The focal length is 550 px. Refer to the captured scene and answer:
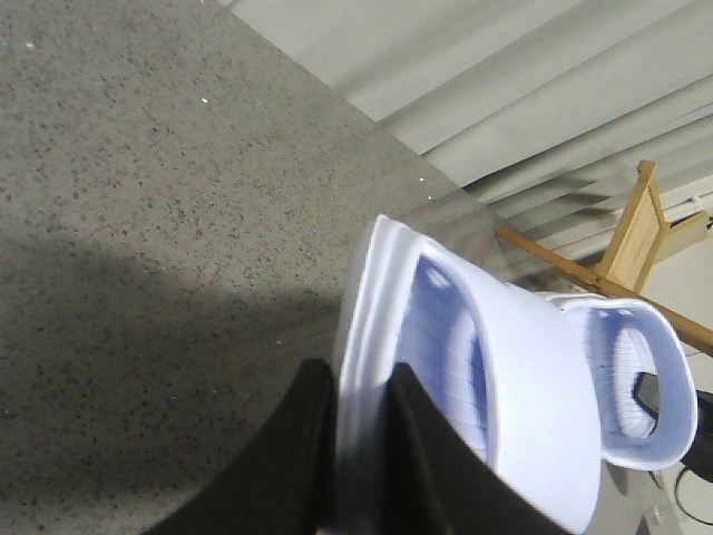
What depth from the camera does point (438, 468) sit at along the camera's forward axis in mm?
75

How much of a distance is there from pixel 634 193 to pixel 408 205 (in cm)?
47.9

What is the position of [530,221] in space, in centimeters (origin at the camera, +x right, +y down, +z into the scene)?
(38.4, -5.4, 122.0)

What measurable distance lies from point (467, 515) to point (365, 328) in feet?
0.142

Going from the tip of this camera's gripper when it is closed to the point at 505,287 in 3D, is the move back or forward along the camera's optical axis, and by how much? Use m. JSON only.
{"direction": "forward", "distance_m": 0.035}

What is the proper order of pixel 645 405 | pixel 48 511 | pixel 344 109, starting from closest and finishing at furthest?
1. pixel 48 511
2. pixel 645 405
3. pixel 344 109

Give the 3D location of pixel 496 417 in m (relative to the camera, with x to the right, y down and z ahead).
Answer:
(0.031, 0.039, 0.124)

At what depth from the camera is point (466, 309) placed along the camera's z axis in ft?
0.484

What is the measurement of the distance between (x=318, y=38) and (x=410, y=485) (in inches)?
19.74

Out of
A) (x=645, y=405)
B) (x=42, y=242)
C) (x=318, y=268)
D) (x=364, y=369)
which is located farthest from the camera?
(x=318, y=268)

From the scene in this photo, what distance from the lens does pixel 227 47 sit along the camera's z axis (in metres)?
0.438

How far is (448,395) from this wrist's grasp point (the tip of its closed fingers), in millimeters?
37

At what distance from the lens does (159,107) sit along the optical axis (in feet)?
1.121

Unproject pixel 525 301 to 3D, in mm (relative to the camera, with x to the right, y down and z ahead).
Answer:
(46, 15, 152)

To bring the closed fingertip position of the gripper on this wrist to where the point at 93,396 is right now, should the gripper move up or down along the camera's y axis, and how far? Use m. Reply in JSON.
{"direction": "down", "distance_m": 0.031}

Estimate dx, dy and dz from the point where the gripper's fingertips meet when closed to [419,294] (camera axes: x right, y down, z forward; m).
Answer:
(0.017, -0.020, 0.027)

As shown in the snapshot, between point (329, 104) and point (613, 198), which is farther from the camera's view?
point (613, 198)

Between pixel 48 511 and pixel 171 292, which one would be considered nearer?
pixel 48 511

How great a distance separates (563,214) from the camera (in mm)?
1233

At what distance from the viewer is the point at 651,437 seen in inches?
13.61

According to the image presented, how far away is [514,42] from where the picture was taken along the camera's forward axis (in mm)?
606

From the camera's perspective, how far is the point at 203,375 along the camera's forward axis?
292 millimetres

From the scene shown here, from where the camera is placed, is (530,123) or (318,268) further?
(530,123)

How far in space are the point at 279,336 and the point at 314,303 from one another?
0.058 m

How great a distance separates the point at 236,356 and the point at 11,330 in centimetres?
12.5

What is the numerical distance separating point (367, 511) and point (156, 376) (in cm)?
20.1

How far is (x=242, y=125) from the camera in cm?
41.4
